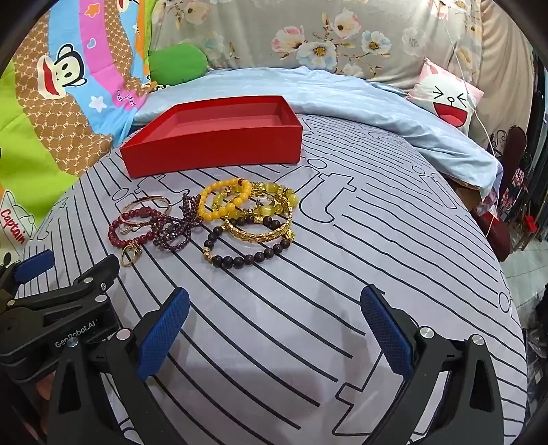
depth to the spot at (254, 176) ... 24.1 centimetres
the spot at (269, 161) observed depth ... 25.6 centimetres
the spot at (175, 398) camera distance ... 8.6 centimetres
depth margin the spot at (264, 199) over the spot at (268, 392) ... 11.7 centimetres
the spot at (272, 230) range from camera ... 18.4 centimetres
distance between the spot at (272, 230) and the spot at (269, 161) ... 11.3 centimetres
